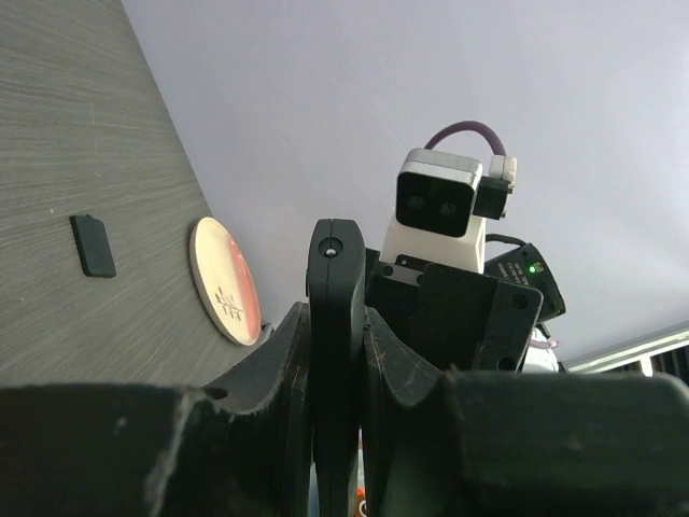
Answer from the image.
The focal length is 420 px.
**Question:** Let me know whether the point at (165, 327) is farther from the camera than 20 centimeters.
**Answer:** yes

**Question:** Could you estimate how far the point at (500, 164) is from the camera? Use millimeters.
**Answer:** about 234 millimeters

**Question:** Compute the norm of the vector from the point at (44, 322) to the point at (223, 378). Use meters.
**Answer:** about 0.296 meters

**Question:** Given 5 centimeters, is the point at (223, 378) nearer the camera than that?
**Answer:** no

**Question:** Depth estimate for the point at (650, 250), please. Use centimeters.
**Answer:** about 79.5 centimeters

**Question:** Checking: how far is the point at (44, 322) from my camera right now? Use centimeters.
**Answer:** about 30.4 centimeters

